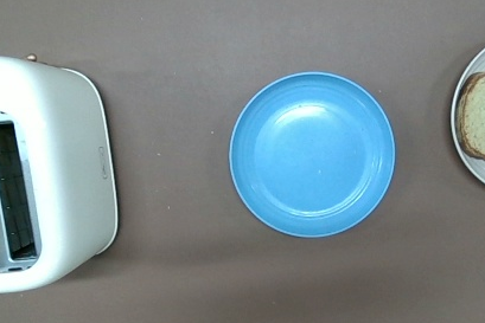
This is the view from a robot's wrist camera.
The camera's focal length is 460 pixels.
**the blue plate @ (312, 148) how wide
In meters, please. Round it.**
0.20 meters.

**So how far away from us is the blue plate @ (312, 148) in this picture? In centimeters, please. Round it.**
57 centimeters.

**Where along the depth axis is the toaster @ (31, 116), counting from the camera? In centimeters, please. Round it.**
41 centimeters.

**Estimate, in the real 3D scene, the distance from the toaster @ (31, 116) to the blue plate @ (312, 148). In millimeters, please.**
313 millimeters.

